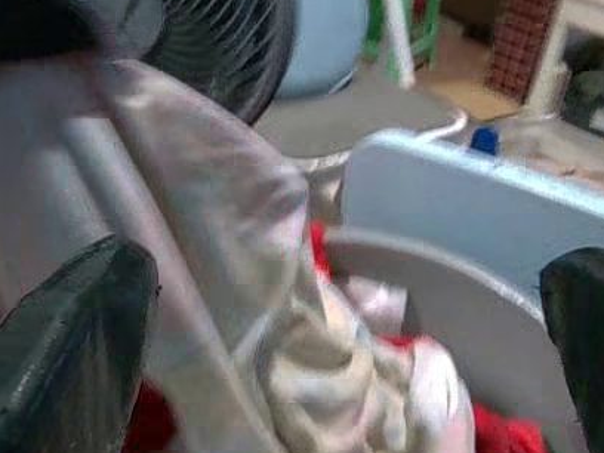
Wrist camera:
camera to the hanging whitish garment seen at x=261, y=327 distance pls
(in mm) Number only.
269
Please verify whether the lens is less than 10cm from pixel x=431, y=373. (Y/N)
N
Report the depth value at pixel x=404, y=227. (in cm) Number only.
49.7
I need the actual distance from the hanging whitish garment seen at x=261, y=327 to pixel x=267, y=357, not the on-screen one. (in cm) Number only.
2.2
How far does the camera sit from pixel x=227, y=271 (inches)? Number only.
9.9
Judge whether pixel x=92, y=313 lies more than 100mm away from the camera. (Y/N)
N
